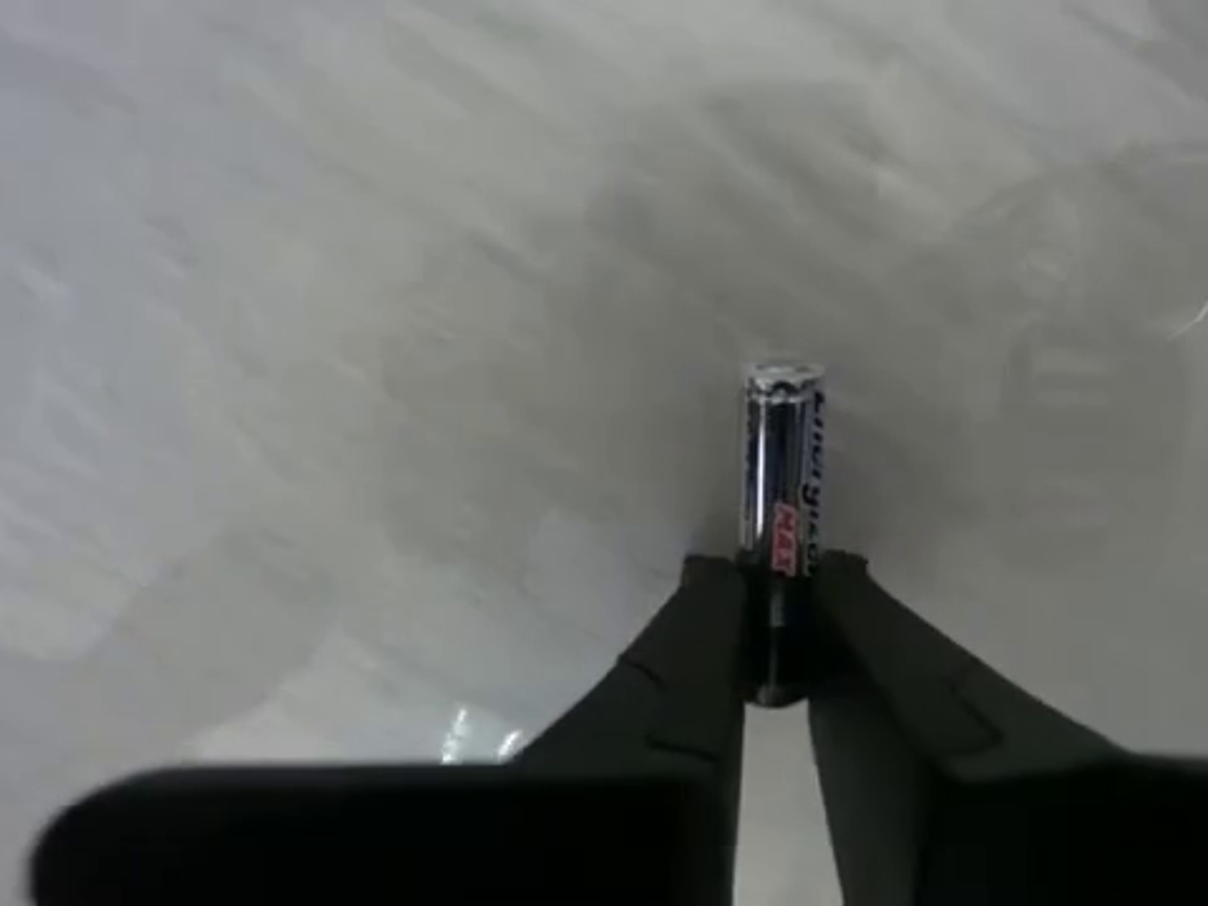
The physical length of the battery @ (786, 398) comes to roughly 4 centimetres.
